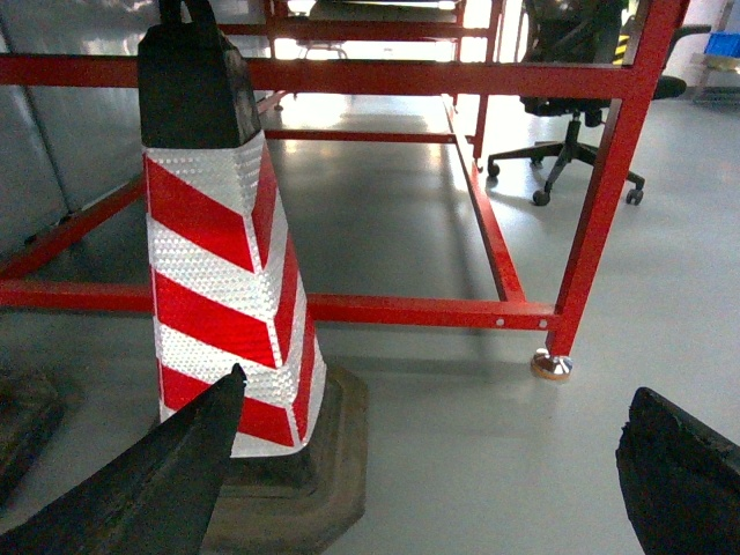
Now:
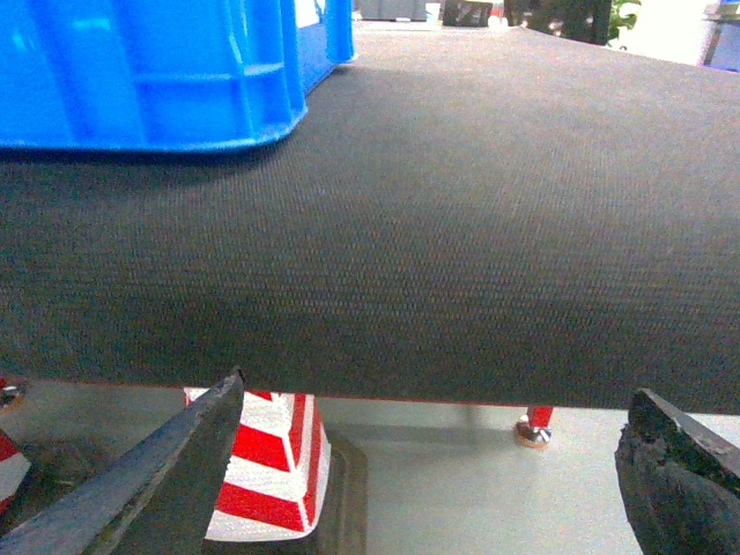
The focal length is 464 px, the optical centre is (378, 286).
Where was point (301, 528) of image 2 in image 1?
[290, 443]
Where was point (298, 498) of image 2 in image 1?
[287, 404]
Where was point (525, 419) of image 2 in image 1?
[543, 350]
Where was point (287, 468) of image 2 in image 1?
[272, 363]
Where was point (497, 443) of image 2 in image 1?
[511, 375]
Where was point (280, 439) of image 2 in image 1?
[263, 325]
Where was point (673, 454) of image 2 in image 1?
on the gripper
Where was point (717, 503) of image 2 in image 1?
on the gripper
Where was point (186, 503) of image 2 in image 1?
on the gripper
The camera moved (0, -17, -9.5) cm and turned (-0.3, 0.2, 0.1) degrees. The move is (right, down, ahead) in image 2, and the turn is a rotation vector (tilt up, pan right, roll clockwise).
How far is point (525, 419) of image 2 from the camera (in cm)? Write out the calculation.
In image 1: (543, 350)
Lens distortion: small
Without the rotation = (543, 350) rotated by (0.3, -0.2, -0.1) degrees = (541, 347)
Disparity in y = 347 - 419 = -72 px
Pixels from centre = 347 - 286 = 61 px
Depth = (focal length * move down - pixels from centre * move ahead) / disparity = (464 * (-17) - 61 * (-9.5)) / (-72) = (-7888 - (-579.5)) / (-72) = -7308.5 / (-72) = 101.5 cm
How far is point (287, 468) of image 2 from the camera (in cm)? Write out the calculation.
In image 1: (272, 363)
Lens distortion: small
Without the rotation = (272, 363) rotated by (0.3, -0.2, -0.1) degrees = (271, 361)
Disparity in y = 361 - 468 = -107 px
Pixels from centre = 361 - 286 = 75 px
Depth = (focal length * move down - pixels from centre * move ahead) / disparity = (464 * (-17) - 75 * (-9.5)) / (-107) = (-7888 - (-712.5)) / (-107) = -7175.5 / (-107) = 67.1 cm
